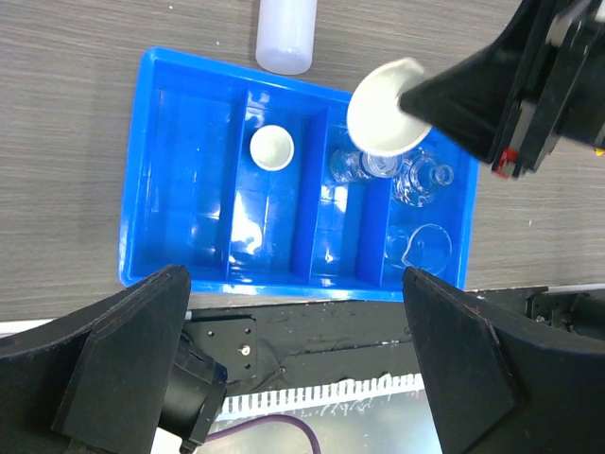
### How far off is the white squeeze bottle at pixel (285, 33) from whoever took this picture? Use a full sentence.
As far as I can tell, the white squeeze bottle at pixel (285, 33) is 36.4 cm from the camera.

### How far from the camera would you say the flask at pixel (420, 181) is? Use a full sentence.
The flask at pixel (420, 181) is at a depth of 40.4 cm.

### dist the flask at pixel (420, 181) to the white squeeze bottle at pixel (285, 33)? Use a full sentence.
A string stretched from the flask at pixel (420, 181) to the white squeeze bottle at pixel (285, 33) would measure 20.6 cm.

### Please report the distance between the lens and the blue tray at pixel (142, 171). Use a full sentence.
Looking through the camera, the blue tray at pixel (142, 171) is about 31.1 cm away.

